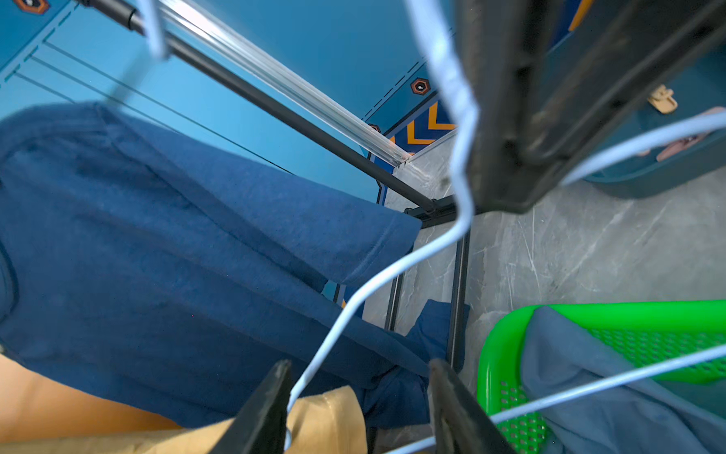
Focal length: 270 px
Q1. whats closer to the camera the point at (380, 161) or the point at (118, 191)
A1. The point at (118, 191)

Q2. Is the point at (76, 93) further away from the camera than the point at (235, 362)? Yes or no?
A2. Yes

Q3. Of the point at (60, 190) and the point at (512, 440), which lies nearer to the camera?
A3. The point at (60, 190)

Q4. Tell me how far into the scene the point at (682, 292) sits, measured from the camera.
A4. 25.6cm

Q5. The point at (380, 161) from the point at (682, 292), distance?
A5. 68.2cm

